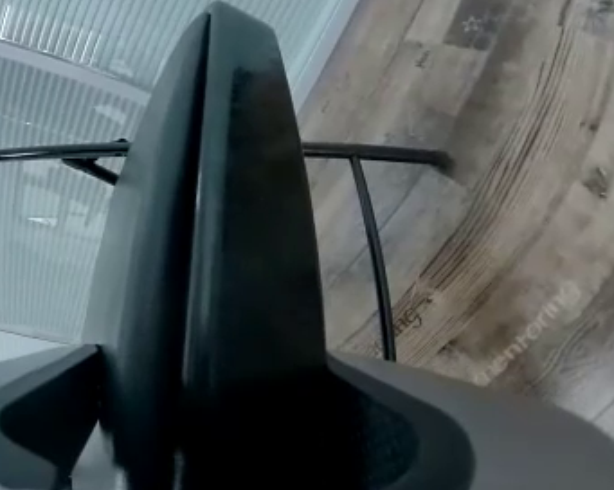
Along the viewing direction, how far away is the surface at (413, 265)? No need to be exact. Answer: Measured from the camera, the surface at (413, 265) is 44 centimeters away.
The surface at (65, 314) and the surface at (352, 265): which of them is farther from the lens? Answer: Of the surface at (65, 314) and the surface at (352, 265), the more remote from the camera is the surface at (65, 314).
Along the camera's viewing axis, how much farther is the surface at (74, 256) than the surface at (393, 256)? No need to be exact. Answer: The depth offset of the surface at (74, 256) relative to the surface at (393, 256) is 20 centimeters.
